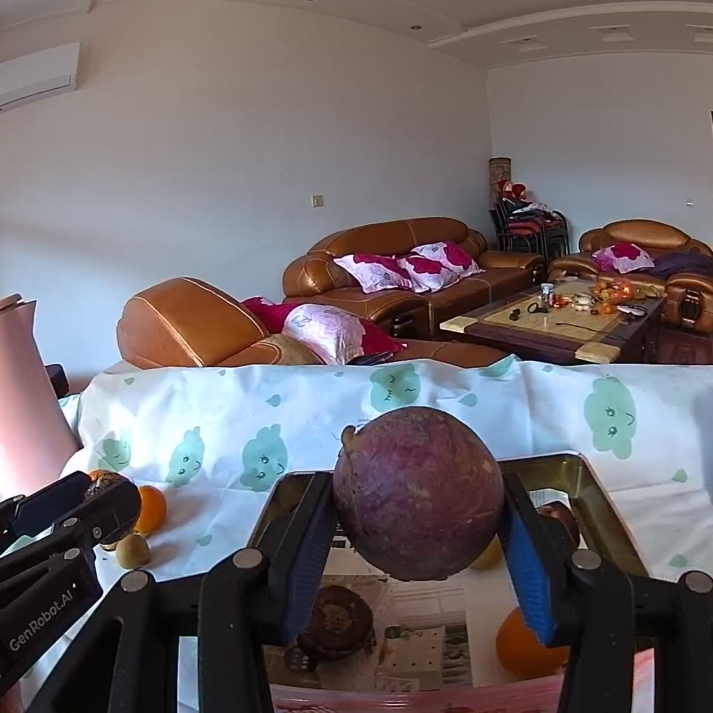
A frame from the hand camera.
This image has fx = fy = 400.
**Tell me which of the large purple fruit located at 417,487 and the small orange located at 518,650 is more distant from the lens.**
the small orange

